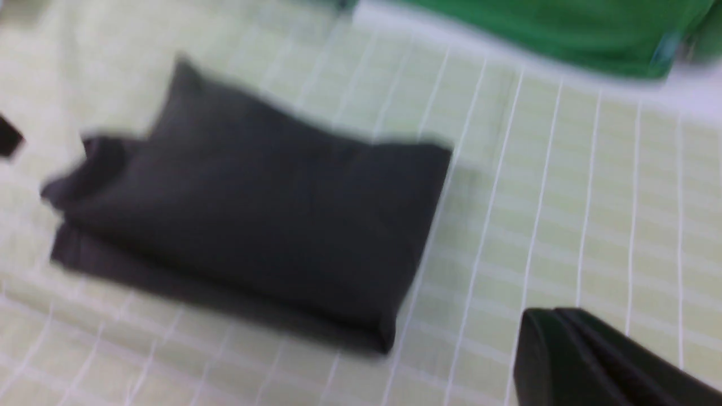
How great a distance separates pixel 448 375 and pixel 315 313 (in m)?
0.126

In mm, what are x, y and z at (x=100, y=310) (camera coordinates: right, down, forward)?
(-237, 87, 451)

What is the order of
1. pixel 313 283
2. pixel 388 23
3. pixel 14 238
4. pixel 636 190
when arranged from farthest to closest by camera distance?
1. pixel 388 23
2. pixel 636 190
3. pixel 14 238
4. pixel 313 283

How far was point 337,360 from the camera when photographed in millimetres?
439

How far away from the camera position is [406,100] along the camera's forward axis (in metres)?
0.600

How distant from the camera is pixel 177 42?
24.63 inches

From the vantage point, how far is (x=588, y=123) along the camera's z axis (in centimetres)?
59.9

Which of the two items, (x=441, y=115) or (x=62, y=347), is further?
(x=441, y=115)

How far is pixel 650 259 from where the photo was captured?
510mm

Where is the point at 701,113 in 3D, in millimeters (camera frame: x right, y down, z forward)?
(397, -119, 616)

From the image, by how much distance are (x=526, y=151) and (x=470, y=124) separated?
7.0 cm

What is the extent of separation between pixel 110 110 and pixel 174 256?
22.2 centimetres

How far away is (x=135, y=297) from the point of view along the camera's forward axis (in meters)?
0.460

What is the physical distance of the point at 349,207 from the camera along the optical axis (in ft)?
1.524

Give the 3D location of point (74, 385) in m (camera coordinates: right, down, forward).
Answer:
(-0.240, 0.140, 0.416)

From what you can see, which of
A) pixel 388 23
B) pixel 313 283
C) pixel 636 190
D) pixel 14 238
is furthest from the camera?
pixel 388 23

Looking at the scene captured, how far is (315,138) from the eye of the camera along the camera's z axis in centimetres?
51.1

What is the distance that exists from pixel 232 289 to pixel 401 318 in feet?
0.503

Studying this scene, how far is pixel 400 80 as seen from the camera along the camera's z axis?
61.6cm

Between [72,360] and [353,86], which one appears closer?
[72,360]

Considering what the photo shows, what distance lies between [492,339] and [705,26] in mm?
447

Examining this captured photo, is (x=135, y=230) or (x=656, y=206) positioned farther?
(x=656, y=206)

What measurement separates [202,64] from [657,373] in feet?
2.019
